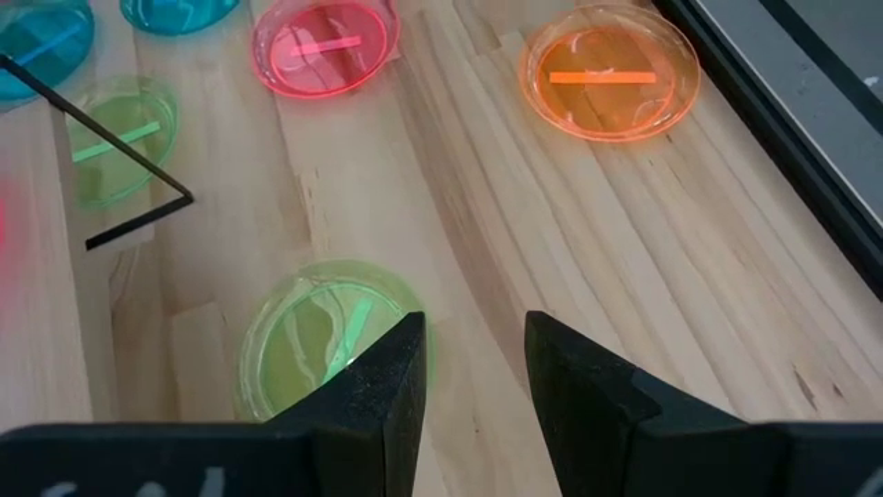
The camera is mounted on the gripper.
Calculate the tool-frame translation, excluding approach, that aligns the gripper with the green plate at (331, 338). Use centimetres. Left 9.5 centimetres, then down 13.4 centimetres
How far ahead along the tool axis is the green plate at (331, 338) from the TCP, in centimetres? 21.4 centimetres
